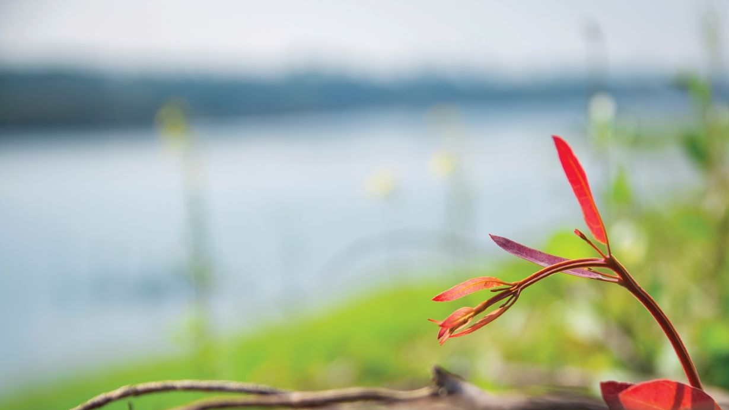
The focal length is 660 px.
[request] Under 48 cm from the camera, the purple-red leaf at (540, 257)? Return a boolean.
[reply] True
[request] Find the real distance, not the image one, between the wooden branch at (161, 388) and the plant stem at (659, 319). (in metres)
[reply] ~0.161 m.
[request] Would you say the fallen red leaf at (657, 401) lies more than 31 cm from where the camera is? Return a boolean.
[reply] False
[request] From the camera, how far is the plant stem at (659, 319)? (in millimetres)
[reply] ~201 mm.
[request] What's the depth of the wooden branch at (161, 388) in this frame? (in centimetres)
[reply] ~22.0 cm.
